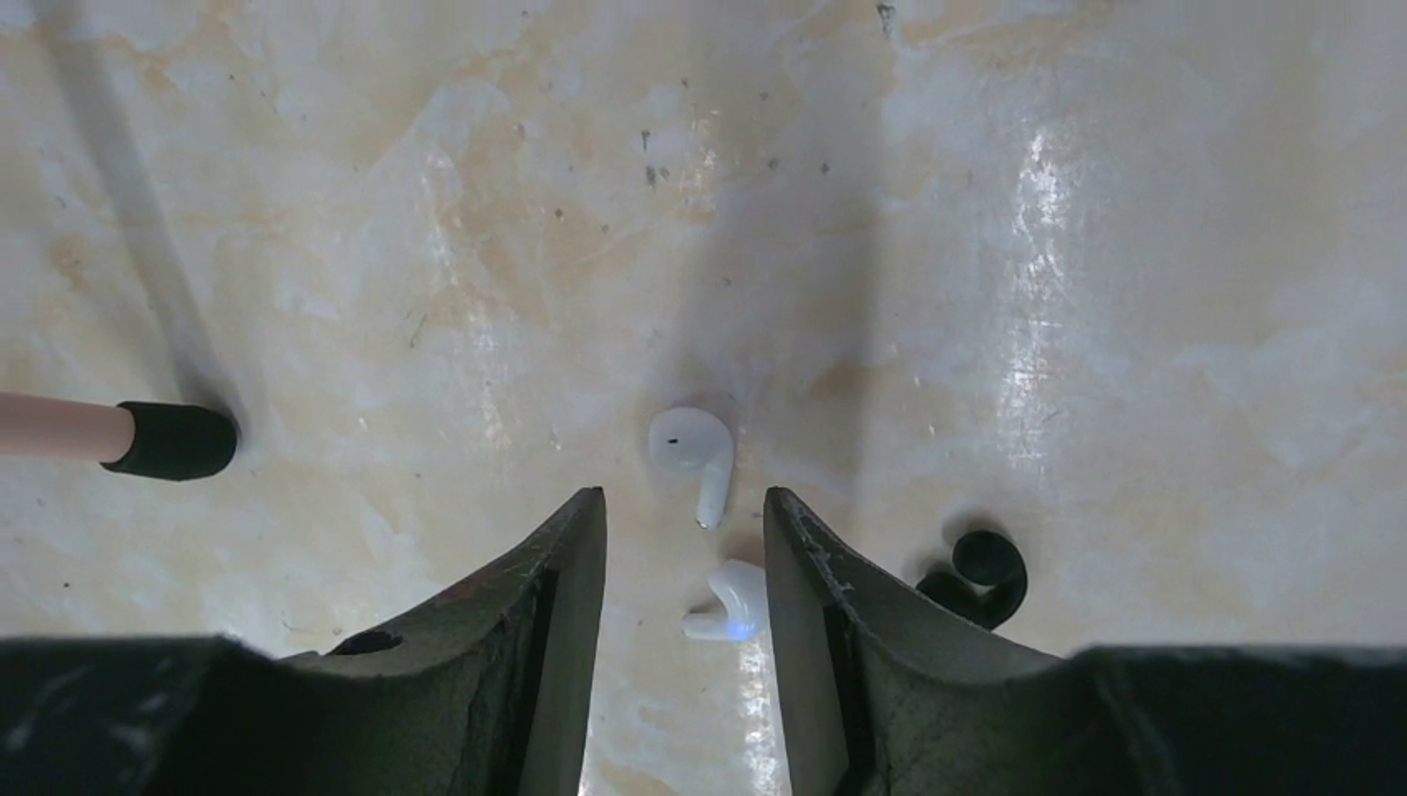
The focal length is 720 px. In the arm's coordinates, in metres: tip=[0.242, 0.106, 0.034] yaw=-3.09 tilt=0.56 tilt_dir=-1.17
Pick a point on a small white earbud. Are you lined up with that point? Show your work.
Small white earbud: at (691, 440)
Spot straight below the gripper: (706, 459)
Offset right in the image ≈ -0.003 m
Offset up in the image ≈ 0.005 m
Image right, in the arm's axes = (cos(yaw), sin(yaw)) = (cos(-3.09), sin(-3.09)) = (-0.999, -0.052)
Image up, in the arm's axes = (-sin(yaw), cos(yaw)) = (0.052, -0.999)
Move = offset right × image right + offset up × image up = -0.003 × (-0.999, -0.052) + 0.005 × (0.052, -0.999) = (0.003, -0.005) m
Goal = tip + move = (0.242, 0.106) + (0.003, -0.005) = (0.245, 0.101) m
Distance to move = √(0.003² + (-0.005)²) = 0.006 m
Lined up (within 0.02 m)? 0.006 < 0.02, so yes
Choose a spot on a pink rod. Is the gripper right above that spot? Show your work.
Pink rod: at (50, 427)
Spot straight below the gripper: (706, 459)
Offset right in the image ≈ -0.138 m
Offset up in the image ≈ 0.012 m
Image right, in the arm's axes = (cos(yaw), sin(yaw)) = (cos(-3.09), sin(-3.09)) = (-0.999, -0.052)
Image up, in the arm's axes = (-sin(yaw), cos(yaw)) = (0.052, -0.999)
Move = offset right × image right + offset up × image up = -0.138 × (-0.999, -0.052) + 0.012 × (0.052, -0.999) = (0.138, -0.005) m
Goal = tip + move = (0.242, 0.106) + (0.138, -0.005) = (0.380, 0.101) m
Distance to move = √(0.138² + (-0.005)²) = 0.138 m
Lined up (within 0.02 m)? 0.138 ≥ 0.02, so no
